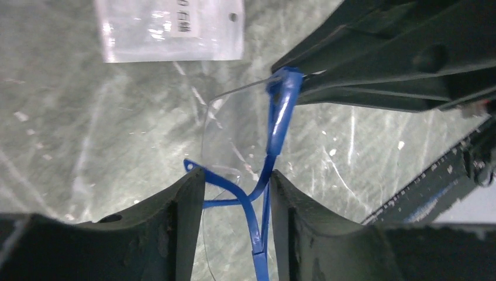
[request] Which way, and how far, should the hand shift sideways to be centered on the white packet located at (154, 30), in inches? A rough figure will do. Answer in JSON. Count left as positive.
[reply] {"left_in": 2}
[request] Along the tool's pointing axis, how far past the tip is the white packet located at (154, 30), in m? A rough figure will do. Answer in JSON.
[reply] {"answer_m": 0.08}
